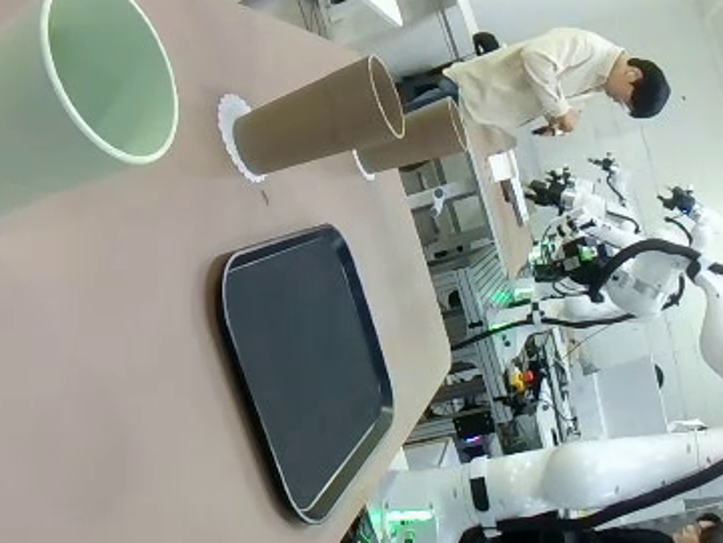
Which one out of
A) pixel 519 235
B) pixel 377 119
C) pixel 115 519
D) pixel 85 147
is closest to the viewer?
pixel 85 147

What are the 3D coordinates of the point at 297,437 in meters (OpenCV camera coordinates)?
(-0.062, 0.158, 0.678)

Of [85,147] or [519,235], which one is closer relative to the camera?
[85,147]

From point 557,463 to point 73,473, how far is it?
83.9cm

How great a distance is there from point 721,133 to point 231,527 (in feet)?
16.09

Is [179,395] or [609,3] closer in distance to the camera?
[179,395]

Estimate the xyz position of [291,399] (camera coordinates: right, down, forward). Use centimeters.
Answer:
(-6.8, 12.2, 68.6)

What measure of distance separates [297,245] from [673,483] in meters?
0.68

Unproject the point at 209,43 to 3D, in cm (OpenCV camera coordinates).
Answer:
(-15.5, -23.7, 71.5)

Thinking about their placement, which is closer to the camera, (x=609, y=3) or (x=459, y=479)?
(x=459, y=479)

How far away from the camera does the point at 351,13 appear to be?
162.98 inches

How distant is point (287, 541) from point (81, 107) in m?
0.44

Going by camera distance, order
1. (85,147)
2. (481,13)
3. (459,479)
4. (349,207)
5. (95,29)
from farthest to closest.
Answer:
1. (481,13)
2. (459,479)
3. (349,207)
4. (95,29)
5. (85,147)

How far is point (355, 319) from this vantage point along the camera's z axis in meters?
0.90

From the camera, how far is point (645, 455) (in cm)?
102.1

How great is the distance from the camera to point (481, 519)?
3.720ft

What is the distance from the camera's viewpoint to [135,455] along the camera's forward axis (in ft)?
1.51

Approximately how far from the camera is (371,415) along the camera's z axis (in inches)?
34.30

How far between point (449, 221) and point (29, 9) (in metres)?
3.22

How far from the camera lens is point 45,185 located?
283 millimetres

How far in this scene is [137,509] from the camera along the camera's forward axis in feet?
1.46

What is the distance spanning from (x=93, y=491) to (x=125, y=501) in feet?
0.10

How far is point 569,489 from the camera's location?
1.04 m
